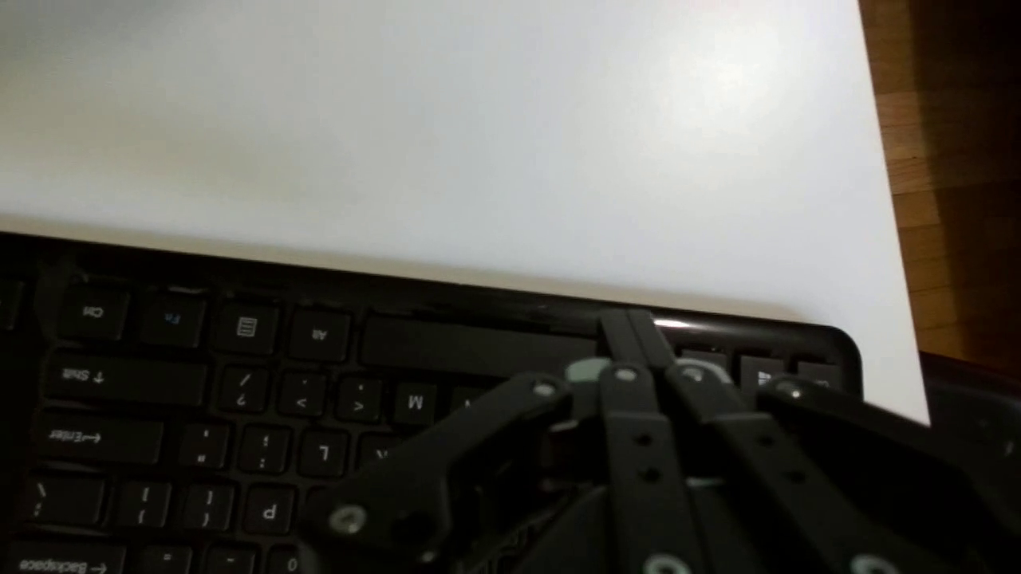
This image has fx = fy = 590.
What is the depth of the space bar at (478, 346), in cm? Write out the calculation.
True span: about 1.7 cm
Opposite edges: (476, 375), (480, 328)
Span in pixels = sqrt((480 - 476)^2 + (375 - 328)^2) = 47 px
Depth = focal length * true span / span in pixels = 590 * 1.7 / 47 = 21.3 cm
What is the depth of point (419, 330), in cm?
20.6
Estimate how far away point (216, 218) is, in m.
0.216
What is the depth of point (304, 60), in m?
0.229
